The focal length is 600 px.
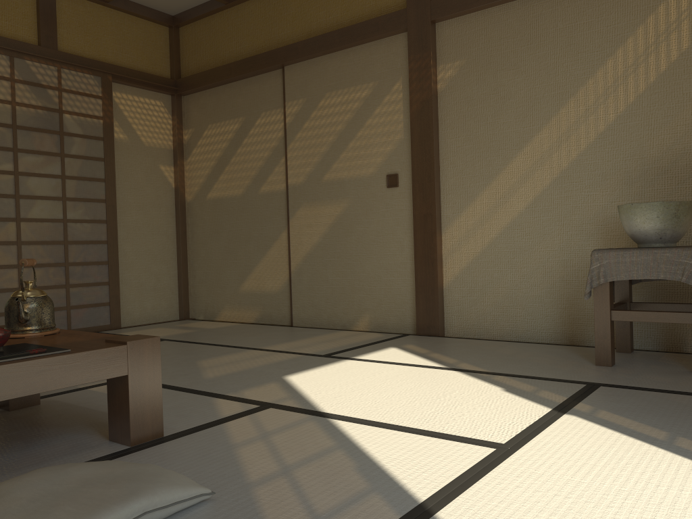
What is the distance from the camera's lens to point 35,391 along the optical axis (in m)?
1.74

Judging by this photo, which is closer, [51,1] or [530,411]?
[530,411]

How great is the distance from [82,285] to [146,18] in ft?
8.56

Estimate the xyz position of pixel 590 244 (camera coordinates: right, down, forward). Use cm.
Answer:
(150, -9, 367)

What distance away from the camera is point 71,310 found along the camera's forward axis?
4.99 metres

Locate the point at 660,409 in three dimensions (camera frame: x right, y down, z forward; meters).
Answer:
(1.17, 0.56, 2.23)

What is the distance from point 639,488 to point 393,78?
3.56 metres

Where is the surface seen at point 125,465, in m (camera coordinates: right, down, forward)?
(-0.59, 0.55, 1.59)

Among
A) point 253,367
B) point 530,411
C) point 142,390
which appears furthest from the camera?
point 253,367

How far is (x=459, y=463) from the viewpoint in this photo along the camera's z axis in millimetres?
1738

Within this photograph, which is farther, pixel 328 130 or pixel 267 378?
pixel 328 130

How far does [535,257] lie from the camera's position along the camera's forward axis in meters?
3.88

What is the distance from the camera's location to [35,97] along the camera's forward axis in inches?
188

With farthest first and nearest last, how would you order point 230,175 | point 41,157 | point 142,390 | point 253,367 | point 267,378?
point 230,175 > point 41,157 > point 253,367 > point 267,378 > point 142,390

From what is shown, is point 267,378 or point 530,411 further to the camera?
point 267,378

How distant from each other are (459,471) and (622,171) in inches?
100

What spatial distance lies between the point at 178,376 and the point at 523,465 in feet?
6.51

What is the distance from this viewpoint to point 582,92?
367cm

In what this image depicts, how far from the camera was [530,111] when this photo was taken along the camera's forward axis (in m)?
3.87

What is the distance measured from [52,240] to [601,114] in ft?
13.7

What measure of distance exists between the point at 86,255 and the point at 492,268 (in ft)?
11.0

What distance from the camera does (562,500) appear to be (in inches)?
57.6

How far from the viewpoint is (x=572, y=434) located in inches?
77.3
